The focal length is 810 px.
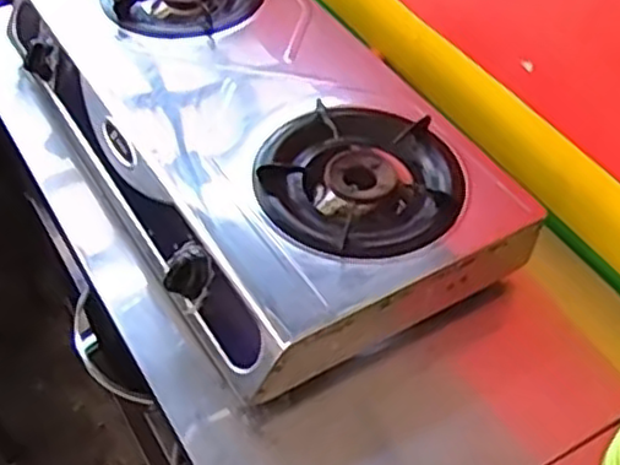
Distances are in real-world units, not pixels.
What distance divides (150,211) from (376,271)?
0.889ft

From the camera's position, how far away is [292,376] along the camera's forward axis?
31.12 inches

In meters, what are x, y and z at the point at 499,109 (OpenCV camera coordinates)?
(0.240, -0.155, 1.052)

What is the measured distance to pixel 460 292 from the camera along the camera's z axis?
879 mm

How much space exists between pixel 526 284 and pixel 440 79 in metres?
0.32

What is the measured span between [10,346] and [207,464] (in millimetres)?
1106

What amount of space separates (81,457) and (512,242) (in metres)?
1.19

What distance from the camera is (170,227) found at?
34.28 inches

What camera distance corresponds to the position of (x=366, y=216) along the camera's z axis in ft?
2.90

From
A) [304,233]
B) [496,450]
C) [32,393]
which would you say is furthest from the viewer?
[32,393]

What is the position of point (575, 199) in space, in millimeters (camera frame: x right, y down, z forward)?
(314, -39, 986)

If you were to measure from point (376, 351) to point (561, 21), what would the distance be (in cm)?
41.7

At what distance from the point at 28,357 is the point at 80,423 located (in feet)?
0.60

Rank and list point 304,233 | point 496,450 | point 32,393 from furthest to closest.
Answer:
1. point 32,393
2. point 304,233
3. point 496,450

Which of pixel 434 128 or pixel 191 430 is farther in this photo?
pixel 434 128

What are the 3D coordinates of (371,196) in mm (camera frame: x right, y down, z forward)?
(67, -38, 889)

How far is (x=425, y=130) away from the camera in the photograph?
0.94 m

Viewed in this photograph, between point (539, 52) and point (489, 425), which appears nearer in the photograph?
point (489, 425)

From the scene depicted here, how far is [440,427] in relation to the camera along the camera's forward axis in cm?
80.4

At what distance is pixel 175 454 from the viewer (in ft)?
3.30

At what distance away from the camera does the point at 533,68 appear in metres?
0.96

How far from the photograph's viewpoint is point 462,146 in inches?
36.88

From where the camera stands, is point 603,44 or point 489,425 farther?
point 603,44
